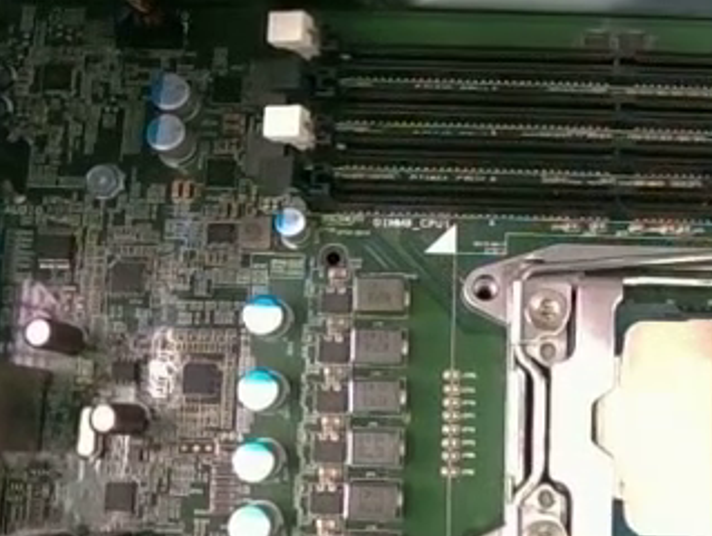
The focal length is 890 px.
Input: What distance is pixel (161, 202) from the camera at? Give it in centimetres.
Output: 19.6 centimetres
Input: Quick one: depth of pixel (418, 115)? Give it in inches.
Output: 7.5 inches
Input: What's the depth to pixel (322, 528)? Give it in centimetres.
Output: 17.8 centimetres
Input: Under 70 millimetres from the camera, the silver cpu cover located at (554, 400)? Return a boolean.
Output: false
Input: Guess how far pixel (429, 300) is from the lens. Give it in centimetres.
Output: 18.5 centimetres
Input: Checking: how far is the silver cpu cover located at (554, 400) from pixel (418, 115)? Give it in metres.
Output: 0.066 metres
